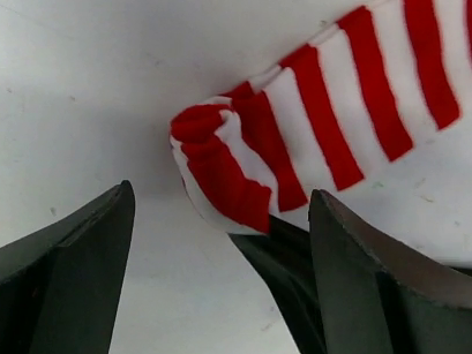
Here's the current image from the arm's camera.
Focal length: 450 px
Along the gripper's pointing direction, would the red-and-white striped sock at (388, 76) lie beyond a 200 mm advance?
no
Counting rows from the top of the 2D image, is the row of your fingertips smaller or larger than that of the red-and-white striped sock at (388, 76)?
The row number is larger for the fingertips.
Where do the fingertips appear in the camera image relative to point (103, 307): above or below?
The fingertips appear above point (103, 307) in the camera image.
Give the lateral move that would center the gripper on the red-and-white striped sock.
My estimate is 78 mm to the right.
